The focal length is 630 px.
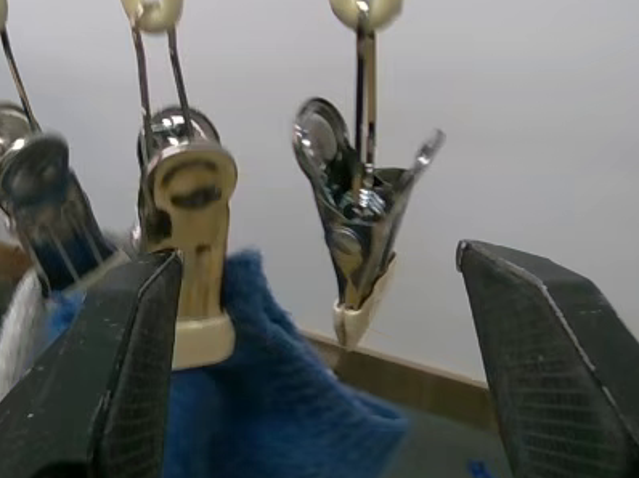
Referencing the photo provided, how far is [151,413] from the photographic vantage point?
0.078 m

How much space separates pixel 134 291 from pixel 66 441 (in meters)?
0.024

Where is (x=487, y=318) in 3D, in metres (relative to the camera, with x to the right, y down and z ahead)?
(0.026, 0.012, 0.101)

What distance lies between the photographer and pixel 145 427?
0.075 m

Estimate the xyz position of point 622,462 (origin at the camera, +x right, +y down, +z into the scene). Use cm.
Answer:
(2.9, 2.2, 6.5)

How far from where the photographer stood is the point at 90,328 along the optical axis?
0.243 feet

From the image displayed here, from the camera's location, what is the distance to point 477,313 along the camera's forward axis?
109 millimetres

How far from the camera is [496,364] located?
9.7 cm

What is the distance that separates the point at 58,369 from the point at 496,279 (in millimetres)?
61

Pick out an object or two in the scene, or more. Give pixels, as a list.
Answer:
- empty clip (363,218)

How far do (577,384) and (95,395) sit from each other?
52mm

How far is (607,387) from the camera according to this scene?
0.224 feet

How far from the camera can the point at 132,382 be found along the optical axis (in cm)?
7.1

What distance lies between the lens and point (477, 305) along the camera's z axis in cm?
10.7

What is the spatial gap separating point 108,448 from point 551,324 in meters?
0.052
